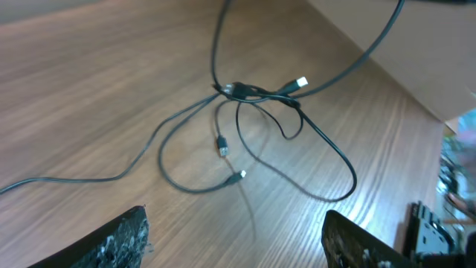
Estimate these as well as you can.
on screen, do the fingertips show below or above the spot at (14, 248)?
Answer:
above
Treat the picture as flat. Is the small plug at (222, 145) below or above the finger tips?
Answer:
above
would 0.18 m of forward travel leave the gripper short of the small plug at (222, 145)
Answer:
yes
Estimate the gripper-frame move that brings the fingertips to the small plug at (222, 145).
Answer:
left by 1.1 in; down by 4.7 in; forward by 11.0 in
